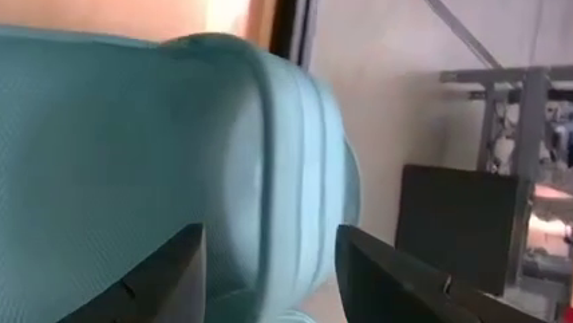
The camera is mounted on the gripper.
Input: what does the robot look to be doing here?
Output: It looks to be reaching in to grasp the edge of the curved, ridged item.
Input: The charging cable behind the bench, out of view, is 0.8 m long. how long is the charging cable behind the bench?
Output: The charging cable is 0.8 m long.
Input: Need depth of the spot at pixel column 276, row 184 from the camera. Use cm. Reply in plain English.
Output: The spot at pixel column 276, row 184 sits 14.2cm from the camera.
Input: Let me know the depth of the spot at pixel column 487, row 46. Use cm. Reply in plain English.
Output: The camera sees the spot at pixel column 487, row 46 at a depth of 322.8cm.
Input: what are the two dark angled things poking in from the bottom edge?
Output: gripper fingers
Input: how far between the spot at pixel column 498, row 320 and the spot at pixel column 276, row 184
Use cm. Reply in plain English.
Output: The Euclidean distance from the spot at pixel column 498, row 320 to the spot at pixel column 276, row 184 measures 8.7cm.
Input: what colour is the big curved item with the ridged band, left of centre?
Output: It's a light teal blue.
